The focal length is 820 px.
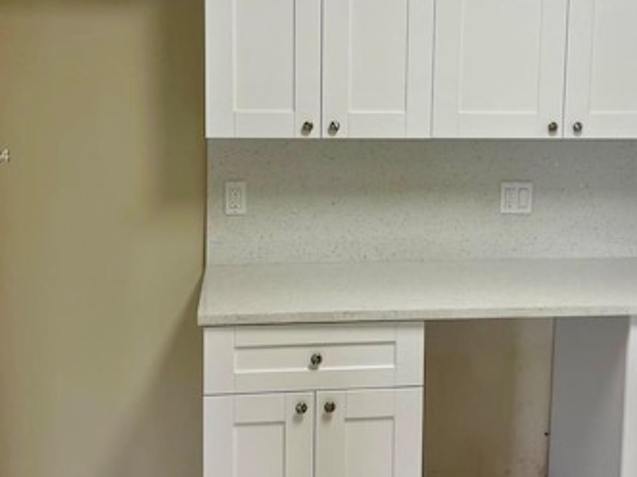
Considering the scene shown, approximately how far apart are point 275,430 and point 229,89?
97cm

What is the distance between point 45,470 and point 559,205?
199cm

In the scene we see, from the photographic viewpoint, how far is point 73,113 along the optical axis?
2710mm

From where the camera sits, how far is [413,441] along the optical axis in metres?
2.38

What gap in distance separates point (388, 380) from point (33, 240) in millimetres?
1285

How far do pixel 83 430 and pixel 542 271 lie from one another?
64.8 inches

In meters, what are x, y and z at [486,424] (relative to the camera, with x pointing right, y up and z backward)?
(0.61, -0.67, -3.02)

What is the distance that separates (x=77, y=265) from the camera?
2.82m

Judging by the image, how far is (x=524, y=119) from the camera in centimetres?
247

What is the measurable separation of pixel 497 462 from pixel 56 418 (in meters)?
1.56

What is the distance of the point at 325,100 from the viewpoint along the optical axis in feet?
7.87

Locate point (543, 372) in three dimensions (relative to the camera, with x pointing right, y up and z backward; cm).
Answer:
(83, -49, -301)

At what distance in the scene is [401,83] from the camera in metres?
2.41

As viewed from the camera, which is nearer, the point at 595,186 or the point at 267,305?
the point at 267,305

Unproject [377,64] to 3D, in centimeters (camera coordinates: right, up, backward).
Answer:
(17, 52, -240)

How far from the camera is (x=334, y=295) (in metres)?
2.40

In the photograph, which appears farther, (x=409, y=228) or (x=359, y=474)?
(x=409, y=228)

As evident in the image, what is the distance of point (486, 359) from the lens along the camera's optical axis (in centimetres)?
298

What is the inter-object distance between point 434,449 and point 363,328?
0.93 m

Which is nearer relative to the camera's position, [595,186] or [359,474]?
[359,474]

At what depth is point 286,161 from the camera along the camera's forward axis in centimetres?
274
